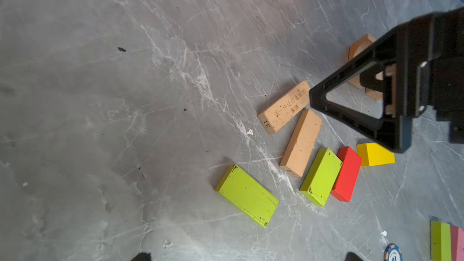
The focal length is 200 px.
What's the minimum gripper opening that fits around the lime green block at (238, 188)?
A: 1.0 centimeters
B: 3.0 centimeters
C: 1.7 centimeters
D: 0.6 centimeters
B
Measure longest side of the lime green block at (238, 188).
A: 11.8 centimeters
B: 6.3 centimeters
B
distance camera the lime green block at (238, 188)
A: 30.5 centimeters
B: 18.9 centimeters
B
So which is further, the red block at (344, 185) or the pink block at (458, 233)?
A: the pink block
B: the red block
A
Please tell me the depth of the yellow block at (375, 155) as seen from the camera.
A: 27.9 centimeters
B: 51.3 centimeters
C: 94.3 centimeters
D: 15.2 centimeters
A
